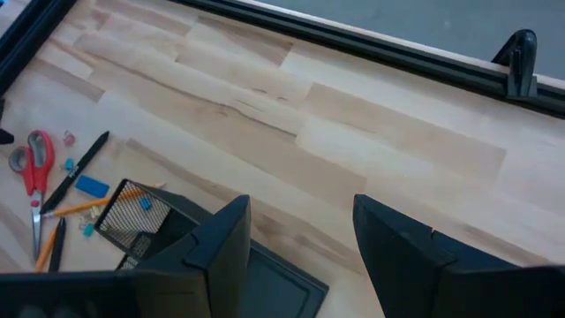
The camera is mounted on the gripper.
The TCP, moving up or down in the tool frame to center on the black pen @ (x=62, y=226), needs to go 0.166 meters down.
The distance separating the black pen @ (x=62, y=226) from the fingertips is 0.418 meters.
